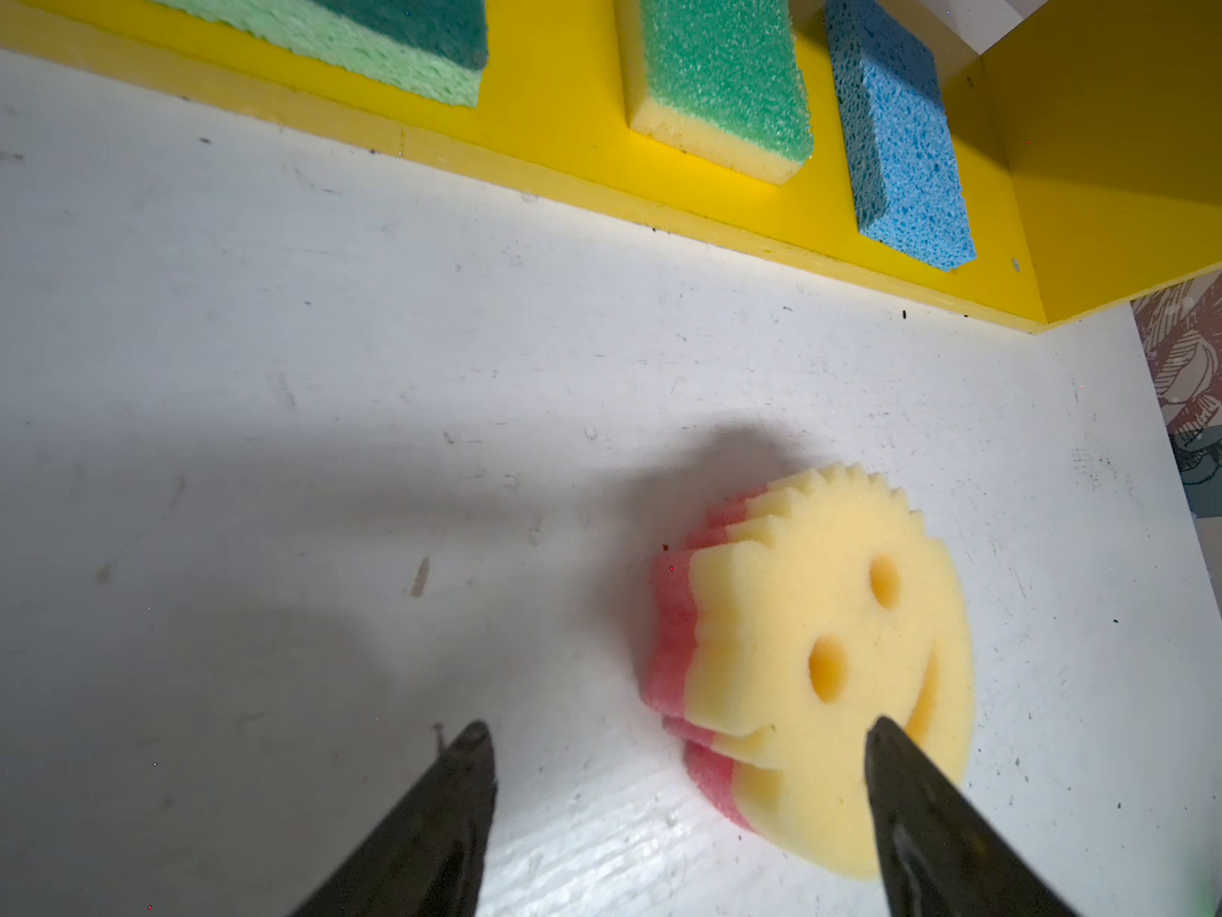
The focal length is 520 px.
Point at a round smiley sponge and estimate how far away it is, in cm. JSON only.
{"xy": [827, 666], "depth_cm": 14.3}
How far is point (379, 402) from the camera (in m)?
0.12
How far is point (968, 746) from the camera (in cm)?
16.5
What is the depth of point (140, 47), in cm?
10.2
